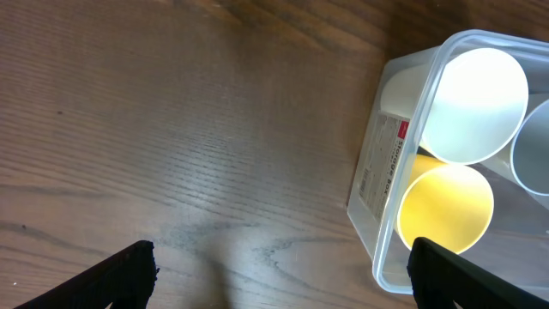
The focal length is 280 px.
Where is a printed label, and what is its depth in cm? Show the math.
Location: (391, 127)
Edges: (368, 207), (393, 118)
Apparent size = sqrt((393 - 368)^2 + (207 - 118)^2) = 92 px
True size: about 7.6 cm
Depth = focal length * true size / apparent size = 280 * 7.6 / 92 = 23.1 cm
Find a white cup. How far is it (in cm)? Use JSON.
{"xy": [477, 112], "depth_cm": 19.4}
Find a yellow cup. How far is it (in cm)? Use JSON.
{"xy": [447, 205], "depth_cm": 23.9}
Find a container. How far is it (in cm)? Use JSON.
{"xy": [509, 252], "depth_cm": 33.4}
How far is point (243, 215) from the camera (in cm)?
28.7
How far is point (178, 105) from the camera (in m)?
0.251
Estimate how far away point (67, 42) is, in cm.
22.9
